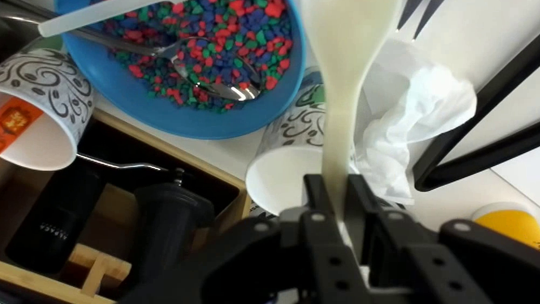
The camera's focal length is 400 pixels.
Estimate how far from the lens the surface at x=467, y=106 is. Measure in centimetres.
32.4 centimetres
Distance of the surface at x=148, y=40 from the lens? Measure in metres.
0.321 metres
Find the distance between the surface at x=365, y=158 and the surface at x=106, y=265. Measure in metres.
0.244 metres
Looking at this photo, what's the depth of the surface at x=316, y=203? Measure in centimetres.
14.1 centimetres
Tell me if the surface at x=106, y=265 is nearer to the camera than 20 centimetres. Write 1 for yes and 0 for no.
0
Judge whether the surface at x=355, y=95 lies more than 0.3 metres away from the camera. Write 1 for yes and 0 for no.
0
